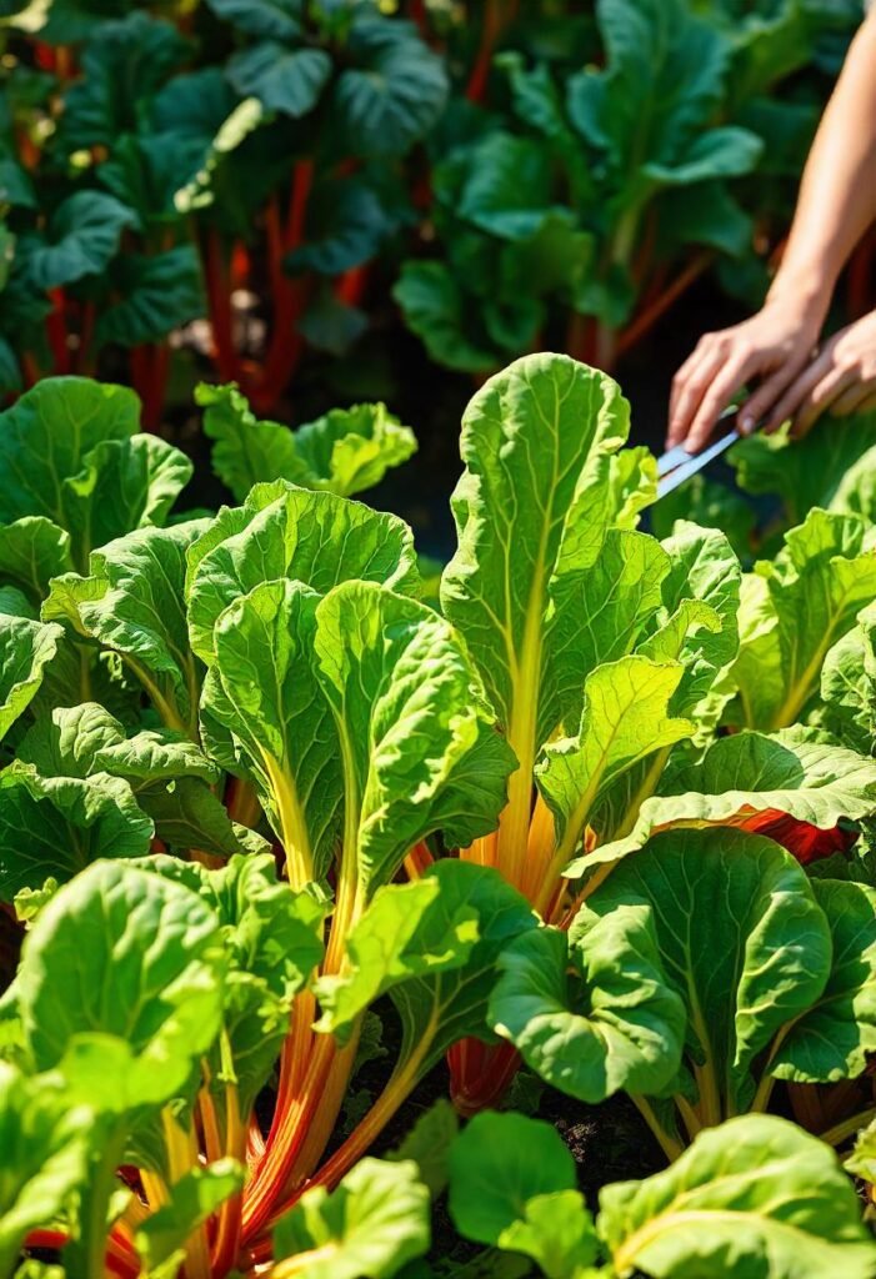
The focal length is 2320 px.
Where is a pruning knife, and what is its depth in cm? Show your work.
Pixel: (695, 462)
Endpoints: (657, 486), (736, 411)
Size in the image = √((736 - 657)² + (486 - 411)²) = 109 px
Physical size ≈ 8.8 cm
Depth = focal length × physical size / size in the image = 2320 × 8.8 / 109 = 187.3 cm
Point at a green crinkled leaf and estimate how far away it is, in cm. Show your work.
Pixel: (405, 728)
Endpoints: (370, 585), (449, 846)
Size in the image = √((449 - 370)² + (846 - 585)²) = 273 px
Physical size ≈ 17.7 cm
Depth = focal length × physical size / size in the image = 2320 × 17.7 / 273 = 150.4 cm
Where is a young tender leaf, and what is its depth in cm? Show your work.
Pixel: (530, 517)
Endpoints: (526, 786), (556, 356)
Size in the image = √((556 - 526)² + (786 - 356)²) = 431 px
Physical size ≈ 30.4 cm
Depth = focal length × physical size / size in the image = 2320 × 30.4 / 431 = 163.6 cm
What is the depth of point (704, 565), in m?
1.65
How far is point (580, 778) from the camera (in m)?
1.56
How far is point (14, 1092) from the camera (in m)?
1.32
